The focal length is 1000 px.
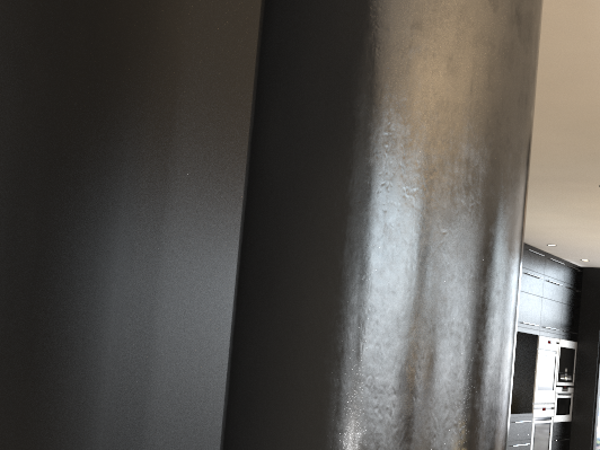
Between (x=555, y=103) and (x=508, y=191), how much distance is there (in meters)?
2.99

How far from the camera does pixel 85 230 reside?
156 cm

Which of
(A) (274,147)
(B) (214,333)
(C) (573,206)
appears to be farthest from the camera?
(C) (573,206)

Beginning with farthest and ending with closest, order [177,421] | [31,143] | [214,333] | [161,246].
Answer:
[214,333] → [177,421] → [161,246] → [31,143]

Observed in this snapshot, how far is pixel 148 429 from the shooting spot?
192cm

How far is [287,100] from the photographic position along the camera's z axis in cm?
180

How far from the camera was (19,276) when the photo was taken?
1352mm

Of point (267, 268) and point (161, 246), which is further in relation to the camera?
point (161, 246)

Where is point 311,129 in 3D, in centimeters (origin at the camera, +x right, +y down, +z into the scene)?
(2, -17, 175)

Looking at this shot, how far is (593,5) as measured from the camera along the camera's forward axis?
337 cm

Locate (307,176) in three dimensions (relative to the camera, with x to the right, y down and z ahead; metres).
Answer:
(0.01, -0.08, 1.74)

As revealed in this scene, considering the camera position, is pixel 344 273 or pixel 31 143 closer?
pixel 31 143

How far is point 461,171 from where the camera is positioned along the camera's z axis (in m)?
1.72

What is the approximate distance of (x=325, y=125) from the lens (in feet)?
5.71

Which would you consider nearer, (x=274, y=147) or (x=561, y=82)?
(x=274, y=147)

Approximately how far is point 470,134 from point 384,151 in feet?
0.53

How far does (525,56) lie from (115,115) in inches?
29.3

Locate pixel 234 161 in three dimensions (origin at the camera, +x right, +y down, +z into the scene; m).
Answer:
(-0.16, -0.15, 2.46)

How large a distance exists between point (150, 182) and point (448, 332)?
610mm

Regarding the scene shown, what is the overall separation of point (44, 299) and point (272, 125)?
578mm

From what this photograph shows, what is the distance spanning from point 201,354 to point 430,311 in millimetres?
756

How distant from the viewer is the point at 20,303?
136 centimetres

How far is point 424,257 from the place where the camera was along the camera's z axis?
66.4 inches
